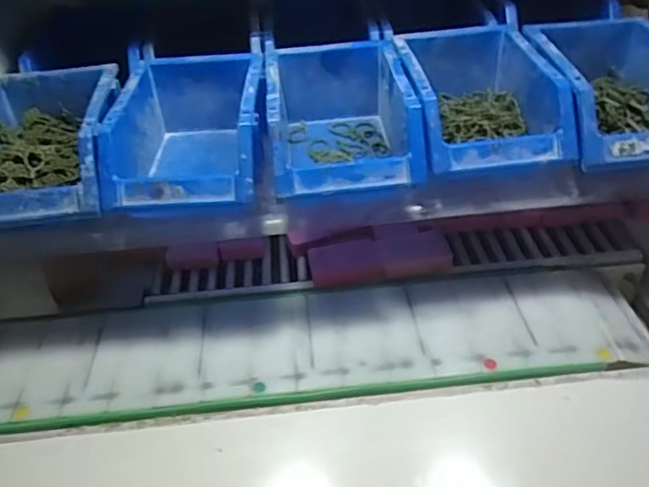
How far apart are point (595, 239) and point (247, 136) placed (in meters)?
0.386

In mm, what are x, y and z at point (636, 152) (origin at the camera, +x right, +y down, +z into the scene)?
(258, -75, 490)

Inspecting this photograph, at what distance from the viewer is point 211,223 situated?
50.3 centimetres

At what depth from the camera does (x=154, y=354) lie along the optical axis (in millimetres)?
521

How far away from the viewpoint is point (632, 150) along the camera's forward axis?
1.607ft

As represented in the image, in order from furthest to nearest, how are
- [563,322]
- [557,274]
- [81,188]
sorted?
[557,274], [563,322], [81,188]

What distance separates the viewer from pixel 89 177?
46.9 cm

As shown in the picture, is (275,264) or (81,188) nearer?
(81,188)

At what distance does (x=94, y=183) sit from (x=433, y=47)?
1.144 feet

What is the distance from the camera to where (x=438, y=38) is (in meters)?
0.589

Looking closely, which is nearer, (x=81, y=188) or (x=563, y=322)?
(x=81, y=188)

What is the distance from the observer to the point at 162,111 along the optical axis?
602 mm

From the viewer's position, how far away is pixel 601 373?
496mm

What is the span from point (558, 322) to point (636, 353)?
2.56 inches

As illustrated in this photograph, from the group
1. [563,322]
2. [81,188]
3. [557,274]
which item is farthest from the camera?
[557,274]

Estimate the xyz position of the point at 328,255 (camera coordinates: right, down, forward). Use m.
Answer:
(0.004, 0.012, 0.602)

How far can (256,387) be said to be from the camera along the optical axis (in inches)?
19.14

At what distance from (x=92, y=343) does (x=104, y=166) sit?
170 mm

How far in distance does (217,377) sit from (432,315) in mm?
198

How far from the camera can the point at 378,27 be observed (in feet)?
2.088

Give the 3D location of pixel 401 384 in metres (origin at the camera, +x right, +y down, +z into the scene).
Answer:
(0.063, 0.117, 0.488)

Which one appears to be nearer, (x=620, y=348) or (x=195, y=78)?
(x=620, y=348)

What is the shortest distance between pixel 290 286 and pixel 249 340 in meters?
0.085
